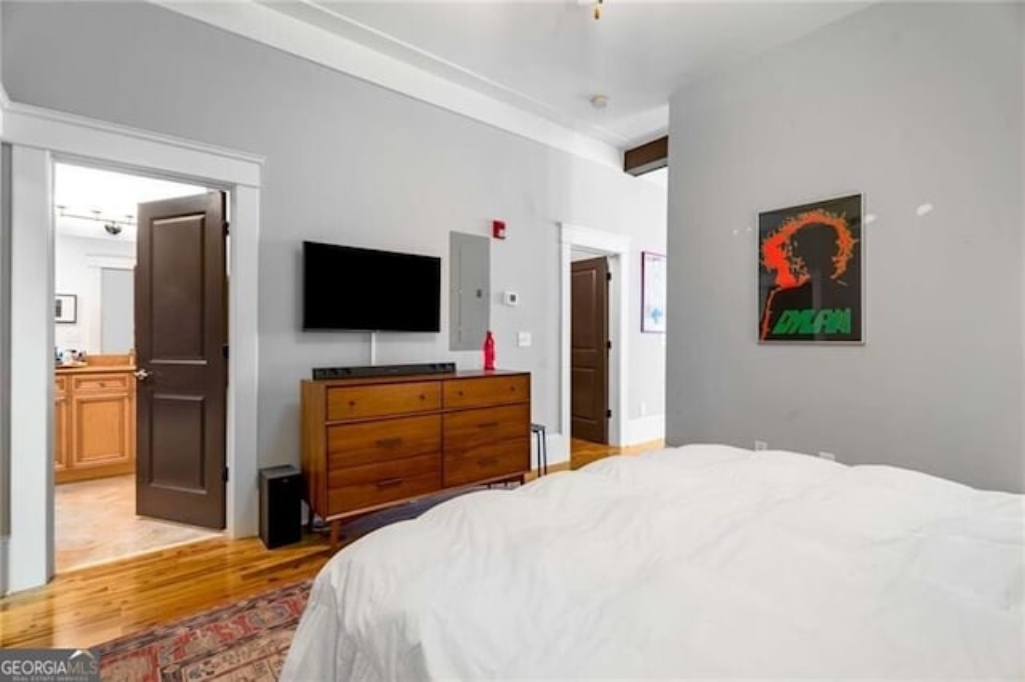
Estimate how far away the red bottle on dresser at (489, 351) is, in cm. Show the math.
Edges: (488, 330), (488, 371)
Actual size ≈ 30.8 cm
Size in pixels = 371 − 330 = 41 px
Focal length ≈ 490 px
Distance from the camera = focal length × actual size ÷ size in pixels = 490 × 30.8 ÷ 41 = 368.1 cm
